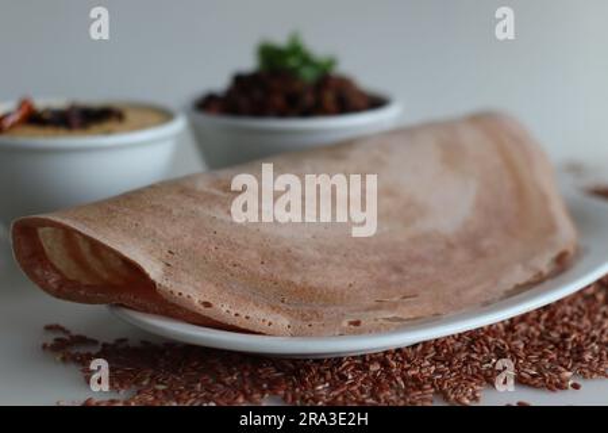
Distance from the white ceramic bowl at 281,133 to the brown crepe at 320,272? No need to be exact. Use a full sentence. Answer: The real-world distance between the brown crepe at 320,272 and the white ceramic bowl at 281,133 is approximately 16 centimetres.
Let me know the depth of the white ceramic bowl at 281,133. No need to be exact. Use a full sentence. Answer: The distance between the lens and the white ceramic bowl at 281,133 is 67 centimetres.
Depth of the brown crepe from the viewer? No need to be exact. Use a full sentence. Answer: Looking through the camera, the brown crepe is about 53 centimetres away.
